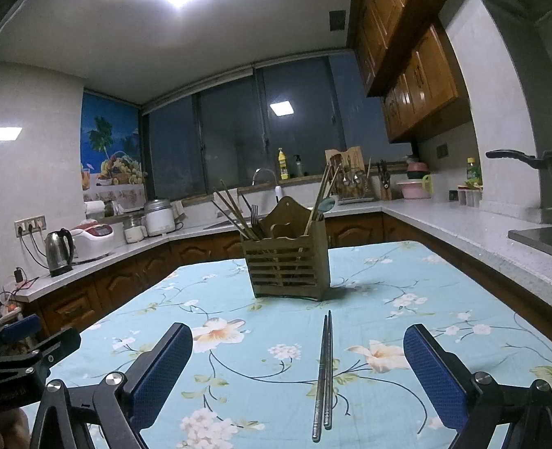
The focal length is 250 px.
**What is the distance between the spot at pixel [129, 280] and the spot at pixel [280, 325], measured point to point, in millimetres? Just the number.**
1243

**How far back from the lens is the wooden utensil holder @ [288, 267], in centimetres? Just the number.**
43.9

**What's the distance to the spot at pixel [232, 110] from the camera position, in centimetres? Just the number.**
223.1

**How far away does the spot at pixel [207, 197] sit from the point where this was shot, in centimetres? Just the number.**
218.4

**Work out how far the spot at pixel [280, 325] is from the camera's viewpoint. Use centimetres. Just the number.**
35.5

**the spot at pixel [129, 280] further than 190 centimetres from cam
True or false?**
false

